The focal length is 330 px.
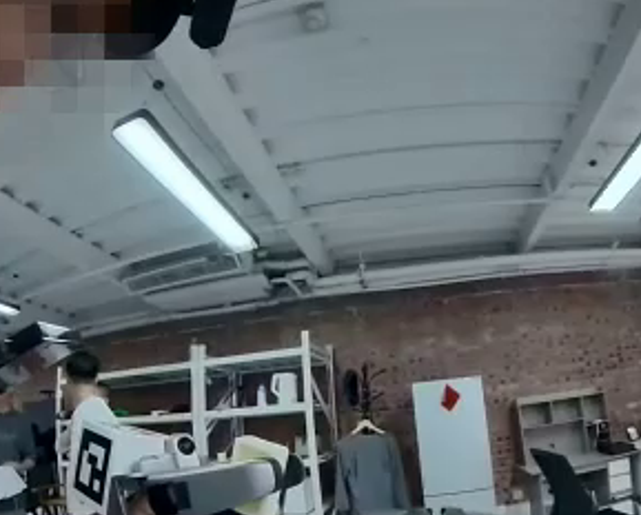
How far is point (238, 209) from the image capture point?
2.76 m

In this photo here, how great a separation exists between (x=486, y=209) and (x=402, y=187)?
0.80 metres

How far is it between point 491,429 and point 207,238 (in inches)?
115.34

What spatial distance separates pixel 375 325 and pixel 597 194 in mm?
2204

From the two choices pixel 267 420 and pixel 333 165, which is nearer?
pixel 333 165

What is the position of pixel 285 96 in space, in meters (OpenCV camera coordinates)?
(-0.214, -0.852, 1.856)

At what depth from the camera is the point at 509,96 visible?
5.476ft

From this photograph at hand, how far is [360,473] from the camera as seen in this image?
2141 mm

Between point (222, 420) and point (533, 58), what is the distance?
3.69 m

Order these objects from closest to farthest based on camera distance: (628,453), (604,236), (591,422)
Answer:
1. (628,453)
2. (591,422)
3. (604,236)

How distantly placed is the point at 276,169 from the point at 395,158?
780 millimetres

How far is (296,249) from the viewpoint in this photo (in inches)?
131.80

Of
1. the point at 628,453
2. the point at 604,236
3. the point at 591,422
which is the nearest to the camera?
the point at 628,453

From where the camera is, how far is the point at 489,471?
1.81 meters

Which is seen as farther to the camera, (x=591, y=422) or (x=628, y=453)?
(x=591, y=422)

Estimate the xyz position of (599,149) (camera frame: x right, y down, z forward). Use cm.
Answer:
(182.8, -88.1, 184.0)

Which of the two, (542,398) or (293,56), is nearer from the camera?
(293,56)

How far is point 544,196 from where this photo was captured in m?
2.15

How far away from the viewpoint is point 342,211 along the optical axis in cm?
277.1

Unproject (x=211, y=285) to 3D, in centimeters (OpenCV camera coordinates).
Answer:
(-101.2, 23.2, 325.6)

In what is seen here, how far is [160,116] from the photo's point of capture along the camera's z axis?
1.94 metres

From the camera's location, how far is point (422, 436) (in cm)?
206.3

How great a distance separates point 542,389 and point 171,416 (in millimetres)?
3350
